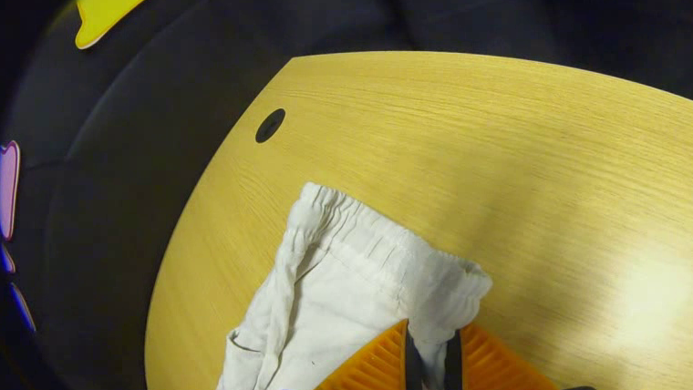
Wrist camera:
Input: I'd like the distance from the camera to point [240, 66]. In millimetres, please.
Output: It's 426 millimetres away.
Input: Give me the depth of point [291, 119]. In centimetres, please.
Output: Roughly 36.2 centimetres.
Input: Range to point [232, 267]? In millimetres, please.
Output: Around 295 millimetres.
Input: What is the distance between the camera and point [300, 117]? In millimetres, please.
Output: I'd estimate 350 millimetres.
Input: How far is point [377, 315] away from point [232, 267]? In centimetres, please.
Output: Best guess: 20.3 centimetres.
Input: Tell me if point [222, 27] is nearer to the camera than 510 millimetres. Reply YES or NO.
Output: YES
